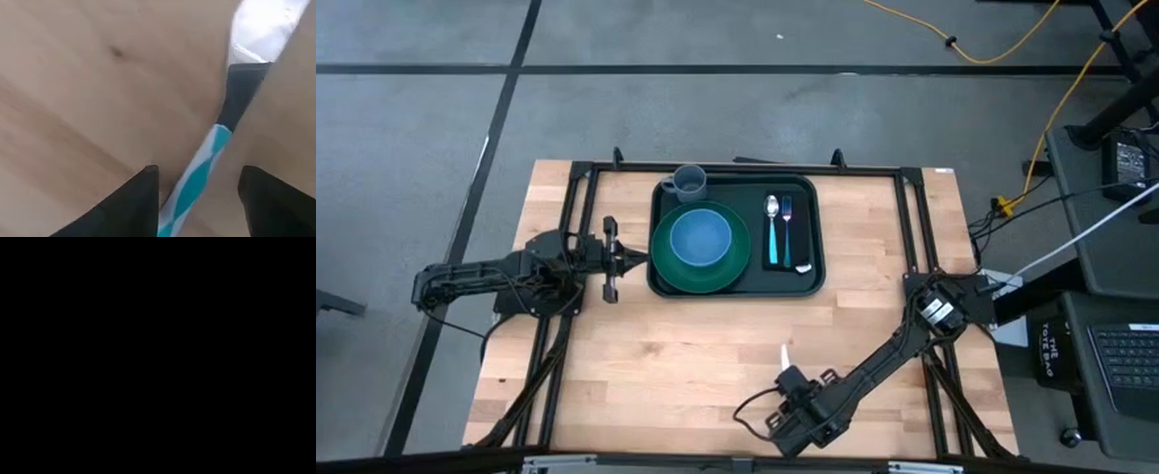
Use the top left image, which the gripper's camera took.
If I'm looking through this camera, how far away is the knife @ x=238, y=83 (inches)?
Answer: It's 3.7 in away.
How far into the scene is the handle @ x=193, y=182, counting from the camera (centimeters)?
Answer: Maybe 10.0 cm.
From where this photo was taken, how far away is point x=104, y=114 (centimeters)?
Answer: Close to 9.8 cm.
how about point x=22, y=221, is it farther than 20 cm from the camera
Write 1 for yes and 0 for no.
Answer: 0
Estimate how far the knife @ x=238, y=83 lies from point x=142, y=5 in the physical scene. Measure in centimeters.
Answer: They're about 3.7 cm apart.
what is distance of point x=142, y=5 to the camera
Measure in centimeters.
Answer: It's 9.2 cm away.
